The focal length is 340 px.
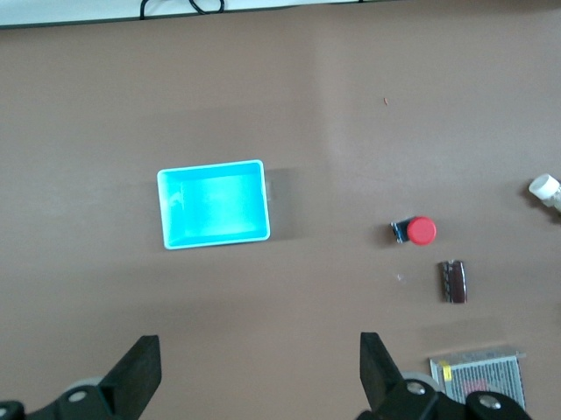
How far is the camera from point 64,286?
0.530 m

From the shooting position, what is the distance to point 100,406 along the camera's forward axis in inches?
3.85

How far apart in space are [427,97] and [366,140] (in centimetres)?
11.6

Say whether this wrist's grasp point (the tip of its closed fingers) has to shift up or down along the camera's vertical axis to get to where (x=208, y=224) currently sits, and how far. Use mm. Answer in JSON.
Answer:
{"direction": "up", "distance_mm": 46}

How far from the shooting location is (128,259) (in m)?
0.529

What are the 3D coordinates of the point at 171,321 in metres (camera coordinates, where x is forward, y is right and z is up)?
(0.529, -0.175, -0.169)

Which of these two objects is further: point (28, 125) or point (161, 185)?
point (28, 125)

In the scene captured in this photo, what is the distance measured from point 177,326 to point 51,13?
1.732 ft

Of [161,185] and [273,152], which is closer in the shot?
[161,185]

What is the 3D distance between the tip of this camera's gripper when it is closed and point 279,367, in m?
0.406

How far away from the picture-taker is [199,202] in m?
0.528

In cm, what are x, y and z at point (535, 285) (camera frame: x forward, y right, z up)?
(52.5, 39.3, -11.2)

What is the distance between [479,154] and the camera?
52.5 cm

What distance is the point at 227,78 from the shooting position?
0.526 metres

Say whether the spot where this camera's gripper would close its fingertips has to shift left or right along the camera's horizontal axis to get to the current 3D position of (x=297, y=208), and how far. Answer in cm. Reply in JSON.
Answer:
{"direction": "right", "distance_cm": 3.3}

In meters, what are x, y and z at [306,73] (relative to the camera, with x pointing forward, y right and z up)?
(0.526, 0.036, 0.219)

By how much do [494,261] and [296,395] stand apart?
0.374 metres

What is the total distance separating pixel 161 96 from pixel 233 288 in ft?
1.048

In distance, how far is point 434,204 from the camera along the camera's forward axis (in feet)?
1.726

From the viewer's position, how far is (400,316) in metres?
0.527

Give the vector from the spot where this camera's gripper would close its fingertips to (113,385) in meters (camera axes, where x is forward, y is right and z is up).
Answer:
(-0.050, -0.047, 0.004)

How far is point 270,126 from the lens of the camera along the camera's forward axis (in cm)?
52.7

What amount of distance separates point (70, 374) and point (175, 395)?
0.555 ft

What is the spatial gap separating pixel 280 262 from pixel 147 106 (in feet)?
1.053
